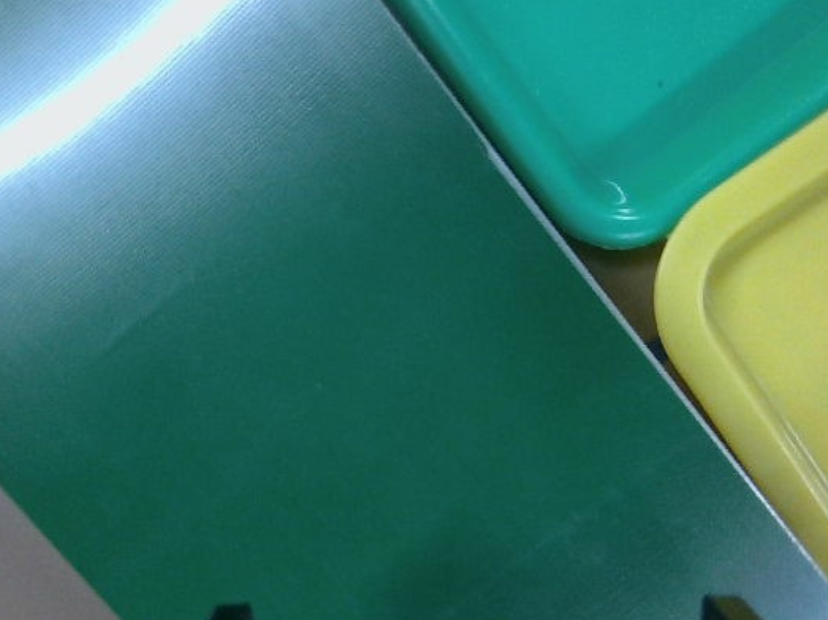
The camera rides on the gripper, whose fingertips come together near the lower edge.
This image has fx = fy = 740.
Query: How far sideways, vertically and forward or back is the yellow tray seen at column 789, row 288 from the tool tip? Report lengths in centimeters.
Result: 11.1 centimeters to the right, 6.9 centimeters up, 9.3 centimeters forward.
